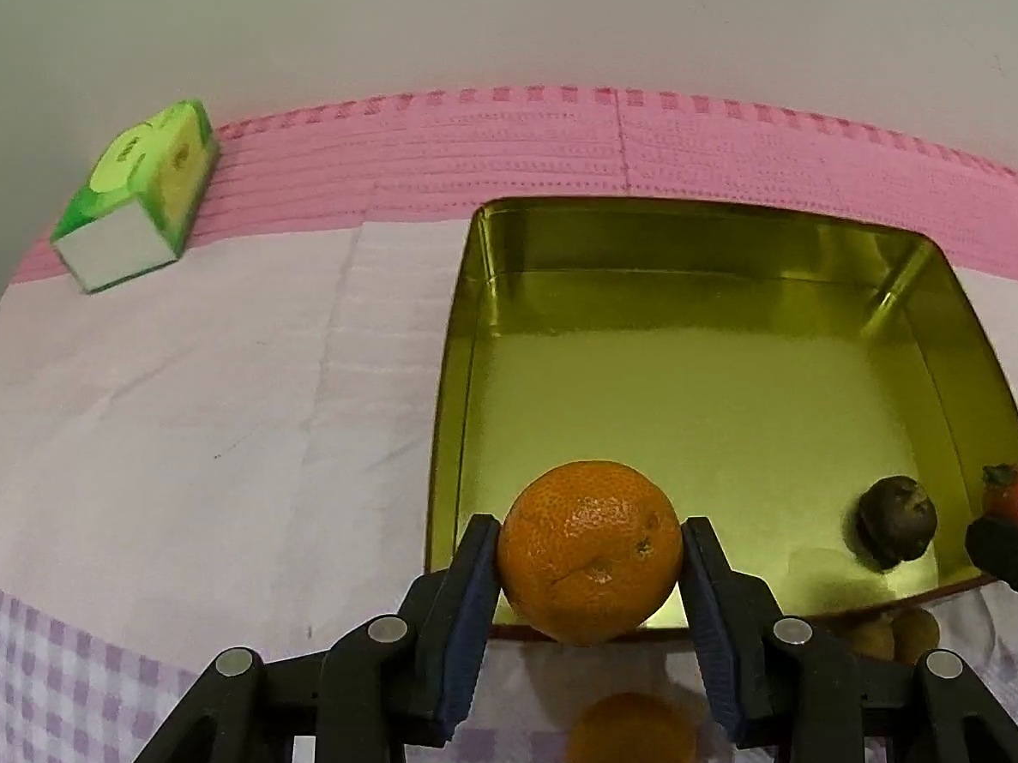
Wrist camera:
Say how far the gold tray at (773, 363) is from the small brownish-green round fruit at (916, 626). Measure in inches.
Around 5.4 in.

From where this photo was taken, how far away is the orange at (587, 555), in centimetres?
Looks like 10.1 cm.

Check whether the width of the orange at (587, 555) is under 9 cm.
yes

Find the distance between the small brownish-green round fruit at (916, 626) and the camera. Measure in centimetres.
Looks like 15.9 cm.

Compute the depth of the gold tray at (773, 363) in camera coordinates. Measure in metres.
I'd say 0.240 m.

